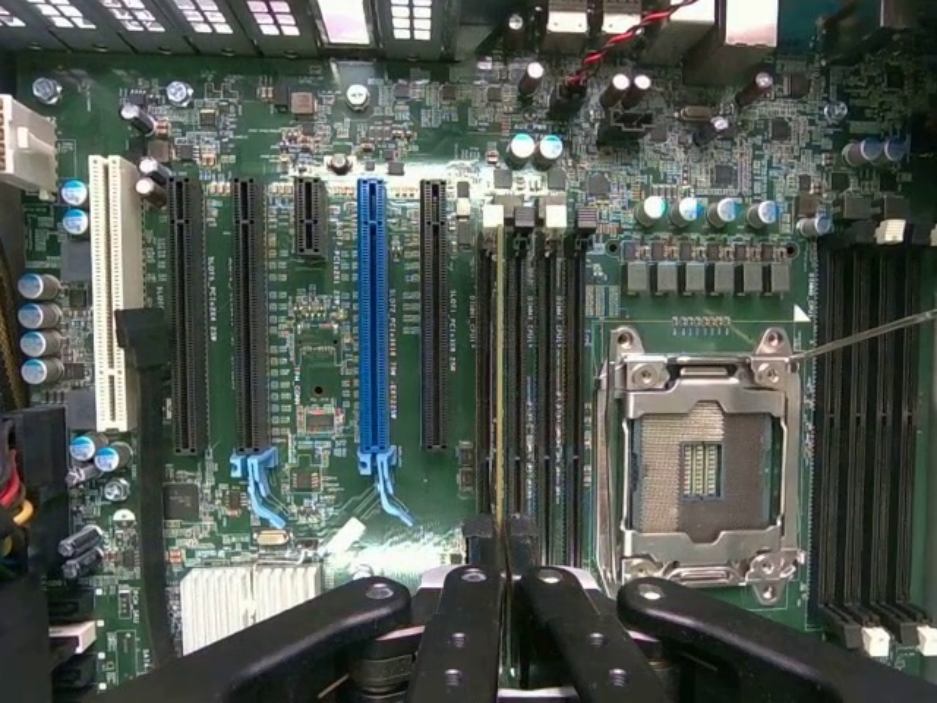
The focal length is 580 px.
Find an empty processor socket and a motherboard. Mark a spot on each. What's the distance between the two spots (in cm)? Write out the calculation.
Empty processor socket: pixel (704, 460), depth ≈ 20.6 cm
Motherboard: pixel (321, 321), depth ≈ 19.7 cm
Gap in the image plane ≈ 14.4 cm
Depth gap = 20.6 − 19.7 = 0.9 cm
Straight-line distance = √(gap in the image plane² + depth gap²) = √(14.4² + 0.9²) = 14.4 cm
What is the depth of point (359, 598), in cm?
9.8
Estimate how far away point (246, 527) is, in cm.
19.8
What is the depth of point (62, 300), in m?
0.19
